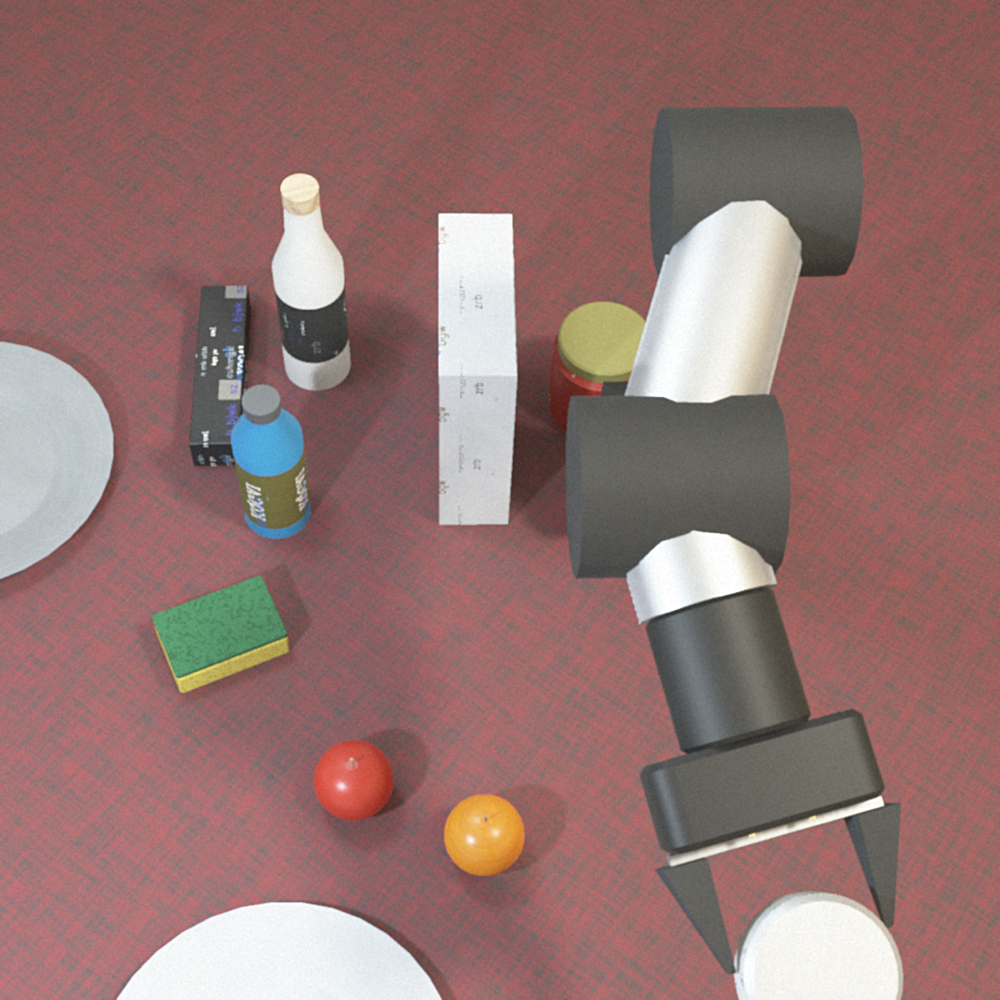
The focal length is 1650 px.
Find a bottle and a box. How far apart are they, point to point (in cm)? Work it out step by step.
Bottle: at (270, 465), depth ≈ 132.7 cm
Box: at (476, 367), depth ≈ 125.9 cm
Offset in the image plane ≈ 18.2 cm
Depth offset = 132.7 - 125.9 = 6.8 cm
Straight-line distance = √(offset in the image plane² + depth offset²) = √(18.2² + 6.8²) = 19.4 cm
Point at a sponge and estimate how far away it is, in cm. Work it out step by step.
Position in the image: (221, 633)
Edge pixels: (166, 654), (277, 611)
Apparent span = √((277 - 166)² + (654 - 611)²) = 119 px
Physical span ≈ 9.4 cm
Distance = focal length × physical span / apparent span = 1650 × 9.4 / 119 = 130.3 cm
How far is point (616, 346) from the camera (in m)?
1.42
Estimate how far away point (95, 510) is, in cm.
143.0
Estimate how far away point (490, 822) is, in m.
1.23
